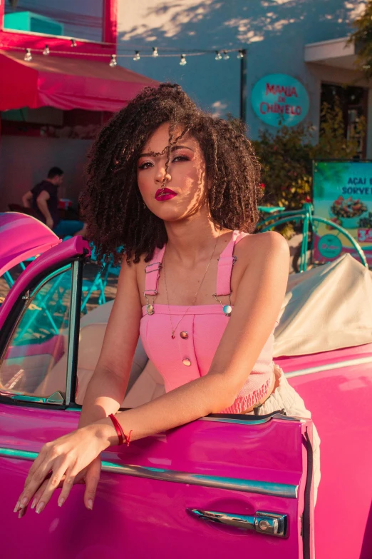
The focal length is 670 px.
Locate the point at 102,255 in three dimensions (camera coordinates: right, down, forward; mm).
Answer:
(-266, -77, 2145)

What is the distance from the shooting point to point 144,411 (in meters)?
1.53

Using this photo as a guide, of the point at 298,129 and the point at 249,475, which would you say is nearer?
the point at 249,475

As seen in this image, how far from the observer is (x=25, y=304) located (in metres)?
1.95

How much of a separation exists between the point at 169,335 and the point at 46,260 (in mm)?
405

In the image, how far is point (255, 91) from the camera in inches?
442

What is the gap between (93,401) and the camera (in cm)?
174

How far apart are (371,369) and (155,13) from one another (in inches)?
361

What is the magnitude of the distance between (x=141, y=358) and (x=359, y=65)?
9.76m

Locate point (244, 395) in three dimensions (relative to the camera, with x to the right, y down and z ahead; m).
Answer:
(0.16, 0.31, 1.83)

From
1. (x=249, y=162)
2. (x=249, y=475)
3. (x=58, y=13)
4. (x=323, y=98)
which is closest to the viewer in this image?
(x=249, y=475)

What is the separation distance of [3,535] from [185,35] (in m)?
10.1

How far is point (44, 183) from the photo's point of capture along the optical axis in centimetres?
902

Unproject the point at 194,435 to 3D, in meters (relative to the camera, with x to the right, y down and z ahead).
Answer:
(0.02, 0.36, 1.54)

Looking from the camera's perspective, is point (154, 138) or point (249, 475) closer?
point (249, 475)

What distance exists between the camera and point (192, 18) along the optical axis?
35.2 feet

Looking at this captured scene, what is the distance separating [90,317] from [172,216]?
1135 mm

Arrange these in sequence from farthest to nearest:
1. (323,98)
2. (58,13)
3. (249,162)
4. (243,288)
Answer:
1. (323,98)
2. (58,13)
3. (249,162)
4. (243,288)

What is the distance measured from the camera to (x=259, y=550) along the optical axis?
56.2 inches

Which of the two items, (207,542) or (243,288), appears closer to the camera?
(207,542)

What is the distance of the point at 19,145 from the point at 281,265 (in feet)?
30.3

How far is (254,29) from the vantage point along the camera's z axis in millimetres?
11273

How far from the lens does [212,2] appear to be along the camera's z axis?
10.9 metres
